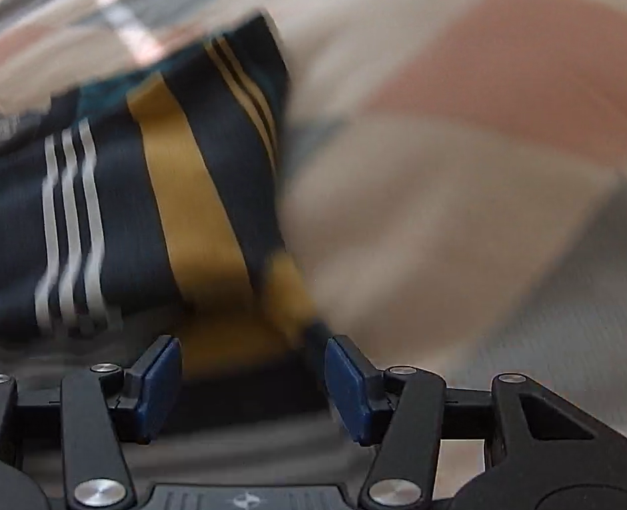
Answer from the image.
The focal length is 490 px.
the checked bedspread @ (520,63) range from camera (centimeters)	23.4
estimated 3D distance, the checked bedspread @ (520,63) to the dark navy garment @ (94,197) (centimeters)	23.6
farther from lens, the dark navy garment @ (94,197) or the surface at (590,179)	dark navy garment @ (94,197)
straight-line distance the surface at (581,348) to the surface at (318,315) (centimeters)	11.0
the surface at (199,294) distance from viewpoint (centimeters)	20.1
